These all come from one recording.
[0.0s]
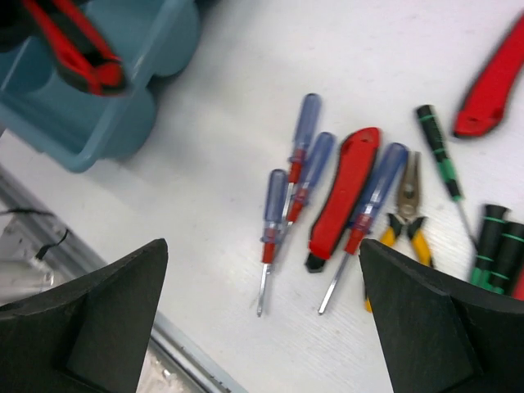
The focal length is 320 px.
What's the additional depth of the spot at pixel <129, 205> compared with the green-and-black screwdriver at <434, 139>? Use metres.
0.119
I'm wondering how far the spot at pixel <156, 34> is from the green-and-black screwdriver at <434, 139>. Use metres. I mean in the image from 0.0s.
0.302
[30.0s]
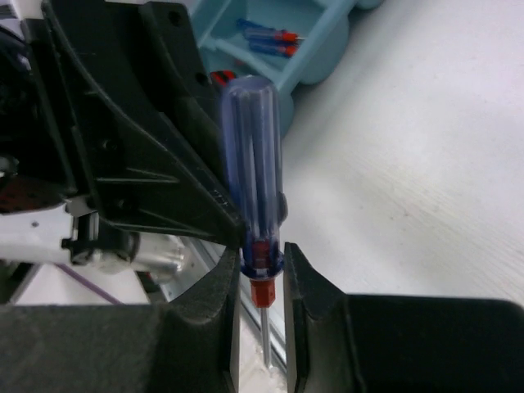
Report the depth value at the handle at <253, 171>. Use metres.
0.118
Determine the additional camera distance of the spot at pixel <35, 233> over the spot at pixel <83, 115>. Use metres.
0.218
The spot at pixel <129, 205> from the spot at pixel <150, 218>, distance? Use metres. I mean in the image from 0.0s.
0.041
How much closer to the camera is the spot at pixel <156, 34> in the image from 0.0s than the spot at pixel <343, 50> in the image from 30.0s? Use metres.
0.095
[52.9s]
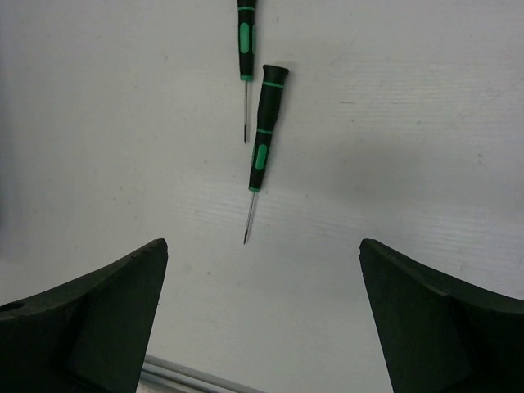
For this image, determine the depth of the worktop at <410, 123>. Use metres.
0.222
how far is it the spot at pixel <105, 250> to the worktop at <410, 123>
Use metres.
0.316
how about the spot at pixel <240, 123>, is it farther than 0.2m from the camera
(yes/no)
Yes
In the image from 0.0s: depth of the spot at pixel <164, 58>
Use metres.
0.379
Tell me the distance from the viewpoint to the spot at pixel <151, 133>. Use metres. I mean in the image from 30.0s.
0.127
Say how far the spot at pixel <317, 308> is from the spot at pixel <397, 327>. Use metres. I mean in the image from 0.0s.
0.230
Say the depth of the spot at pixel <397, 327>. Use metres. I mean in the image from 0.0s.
0.108
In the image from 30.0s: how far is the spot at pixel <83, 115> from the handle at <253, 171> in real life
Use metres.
0.077
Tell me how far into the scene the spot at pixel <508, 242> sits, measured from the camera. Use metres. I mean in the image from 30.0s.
0.287
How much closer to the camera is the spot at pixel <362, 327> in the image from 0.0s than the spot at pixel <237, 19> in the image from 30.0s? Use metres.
0.255
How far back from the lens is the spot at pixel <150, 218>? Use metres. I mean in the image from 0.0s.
0.410
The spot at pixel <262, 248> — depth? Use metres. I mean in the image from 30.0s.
0.132
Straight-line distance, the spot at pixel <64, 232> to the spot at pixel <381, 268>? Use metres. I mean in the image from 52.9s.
0.360
